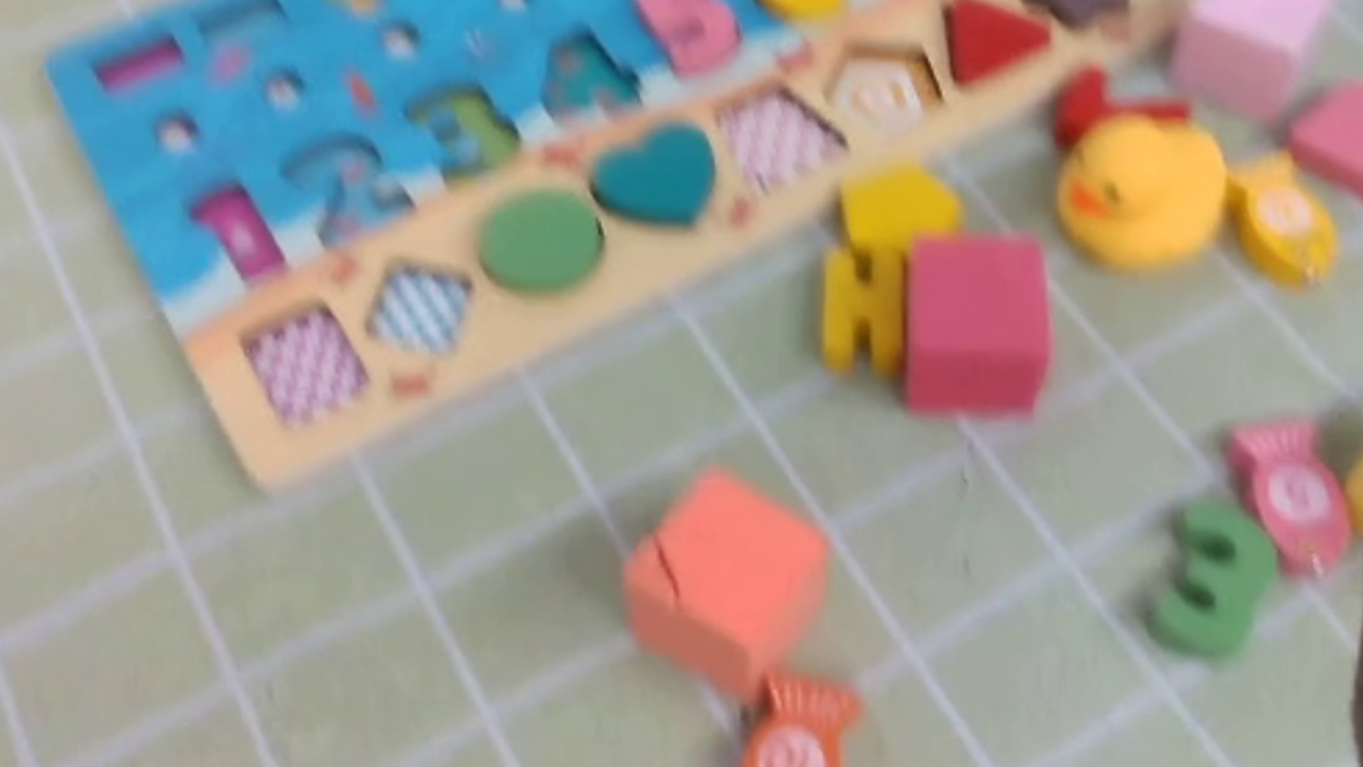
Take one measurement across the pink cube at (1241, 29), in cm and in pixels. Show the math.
Physical size ≈ 3.7 cm
Edges: (1190, 8), (1305, 56)
Size in the image = √((1305 - 1190)² + (56 - 8)²) = 125 px
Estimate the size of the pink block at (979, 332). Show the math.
Physical size ≈ 4.7 cm
Edges: (979, 236), (979, 413)
Size in the image = 413 - 236 = 177 px
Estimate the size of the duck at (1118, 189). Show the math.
Physical size ≈ 4.7 cm
Edges: (1058, 179), (1225, 209)
Size in the image = √((1225 - 1058)² + (209 - 179)²) = 170 px
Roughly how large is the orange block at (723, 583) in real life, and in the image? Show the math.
Physical size ≈ 4.4 cm
Edges: (676, 660), (773, 504)
Size in the image = √((773 - 676)² + (660 - 504)²) = 184 px
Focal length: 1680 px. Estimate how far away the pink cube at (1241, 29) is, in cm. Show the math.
Distance = focal length × physical size / size in the image = 1680 × 3.7 / 125 = 49.7 cm
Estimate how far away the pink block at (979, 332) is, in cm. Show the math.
Distance = focal length × physical size / size in the image = 1680 × 4.7 / 177 = 44.6 cm
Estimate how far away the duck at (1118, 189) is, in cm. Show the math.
Distance = focal length × physical size / size in the image = 1680 × 4.7 / 170 = 46.4 cm
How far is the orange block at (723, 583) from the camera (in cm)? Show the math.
Distance = focal length × physical size / size in the image = 1680 × 4.4 / 184 = 40.2 cm
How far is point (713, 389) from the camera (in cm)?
45.8
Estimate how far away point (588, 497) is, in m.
0.437
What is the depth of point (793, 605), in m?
0.393
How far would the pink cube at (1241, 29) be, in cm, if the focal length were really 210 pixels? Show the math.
Distance = focal length × physical size / size in the image = 210 × 3.7 / 125 = 6.2 cm
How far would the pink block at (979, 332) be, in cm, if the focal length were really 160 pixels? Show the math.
Distance = focal length × physical size / size in the image = 160 × 4.7 / 177 = 4.2 cm
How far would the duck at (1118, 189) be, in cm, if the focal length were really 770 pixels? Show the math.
Distance = focal length × physical size / size in the image = 770 × 4.7 / 170 = 21.3 cm
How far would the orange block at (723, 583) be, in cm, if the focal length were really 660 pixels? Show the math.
Distance = focal length × physical size / size in the image = 660 × 4.4 / 184 = 15.8 cm
